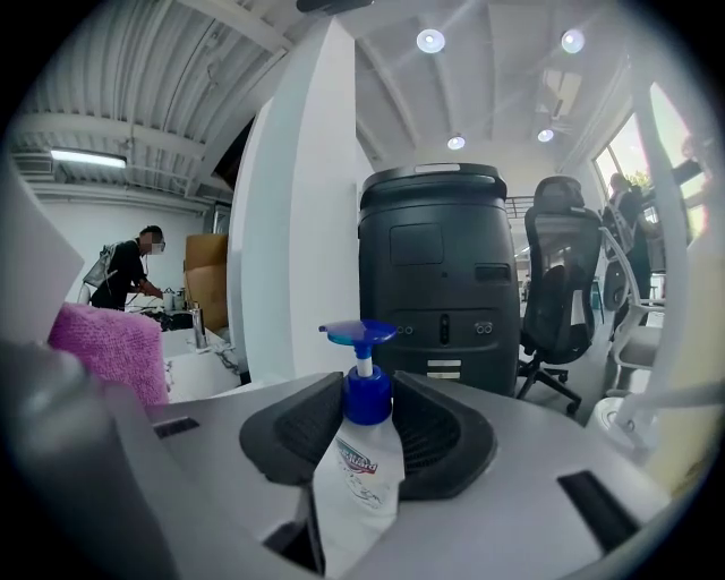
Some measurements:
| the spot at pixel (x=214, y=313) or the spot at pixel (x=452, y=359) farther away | The spot at pixel (x=214, y=313). |
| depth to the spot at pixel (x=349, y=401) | 0.100 m. |
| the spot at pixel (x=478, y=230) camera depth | 0.430 m. |
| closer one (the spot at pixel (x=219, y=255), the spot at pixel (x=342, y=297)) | The spot at pixel (x=342, y=297). |
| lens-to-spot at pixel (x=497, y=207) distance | 0.427 m. |
